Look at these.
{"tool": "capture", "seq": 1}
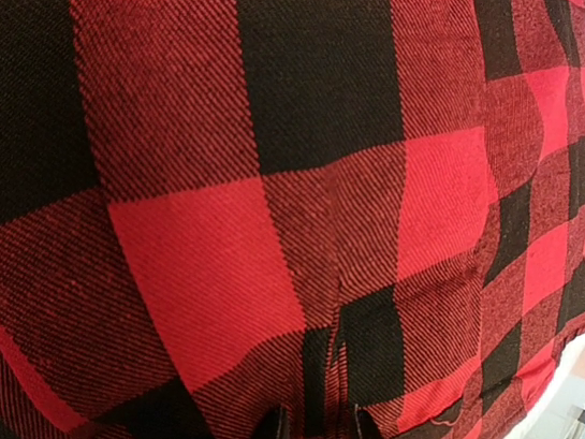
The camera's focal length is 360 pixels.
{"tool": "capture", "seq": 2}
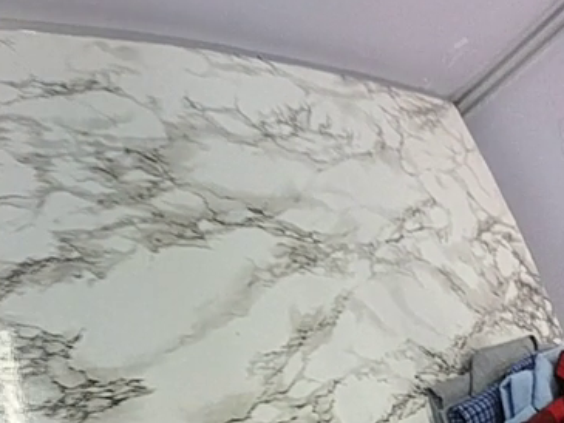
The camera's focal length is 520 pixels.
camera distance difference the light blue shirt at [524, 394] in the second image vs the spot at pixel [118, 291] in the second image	5.6 cm.
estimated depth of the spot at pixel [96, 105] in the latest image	40.1 cm.
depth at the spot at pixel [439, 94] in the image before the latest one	8.3 cm.
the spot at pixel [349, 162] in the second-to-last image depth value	7.5 cm.
